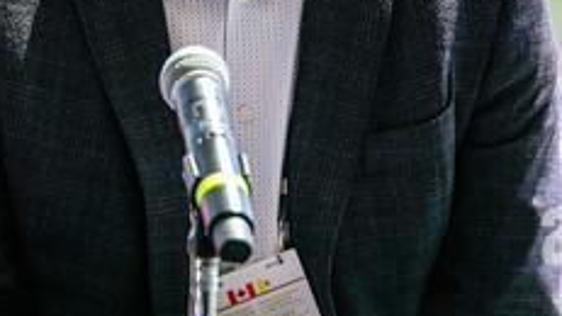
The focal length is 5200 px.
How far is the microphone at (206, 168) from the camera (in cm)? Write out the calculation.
Edges: (187, 47), (231, 264)
True size parallel to the image plane ≈ 13.2 cm
Size in the image = sqrt((231 - 187)^2 + (264 - 47)^2) = 221 px
Depth = focal length * true size / size in the image = 5200 * 13.2 / 221 = 310.6 cm
